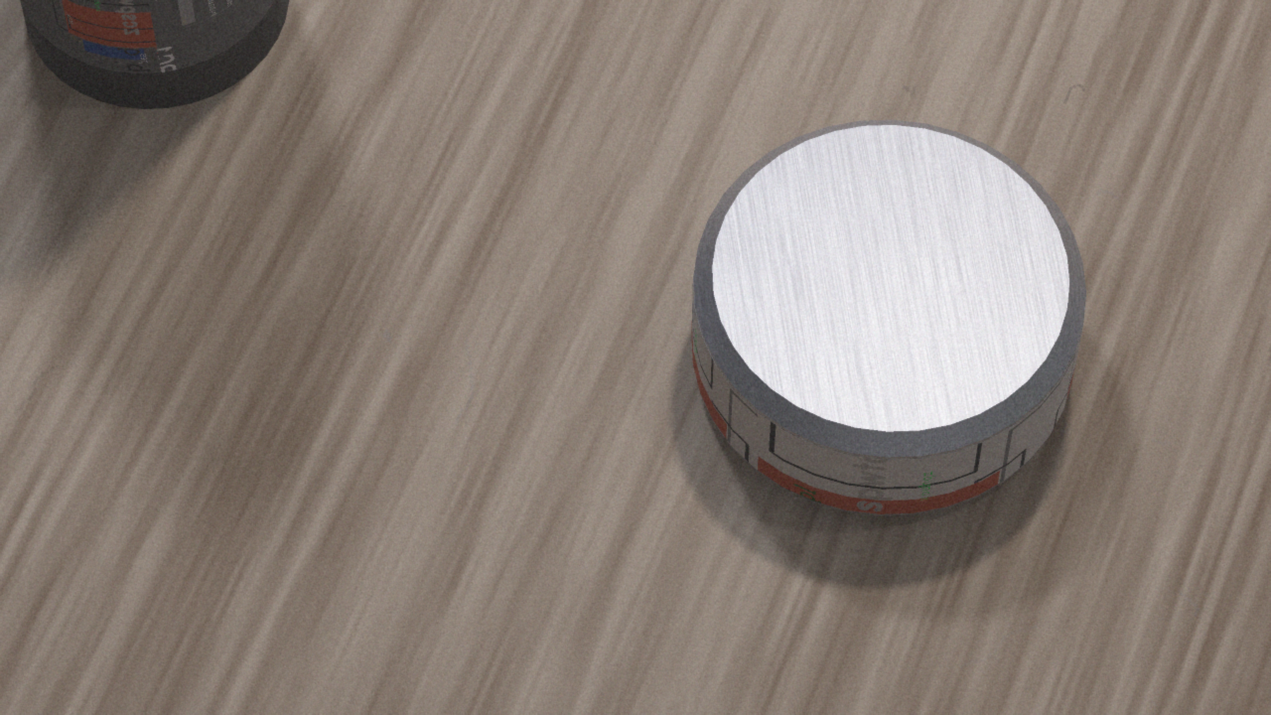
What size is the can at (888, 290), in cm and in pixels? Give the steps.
Actual size ≈ 8.8 cm
Opposite edges: (862, 514), (909, 121)
Apparent size = √((909 − 862)² + (514 − 121)²) = 396 px
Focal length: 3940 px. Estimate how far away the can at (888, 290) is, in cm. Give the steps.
Depth = focal length × actual size ÷ apparent size = 3940 × 8.8 ÷ 396 = 87.6 cm
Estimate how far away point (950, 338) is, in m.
0.842
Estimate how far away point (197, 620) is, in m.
0.848
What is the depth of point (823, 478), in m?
0.846
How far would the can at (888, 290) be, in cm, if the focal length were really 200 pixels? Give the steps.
Depth = focal length × actual size ÷ apparent size = 200 × 8.8 ÷ 396 = 4.4 cm
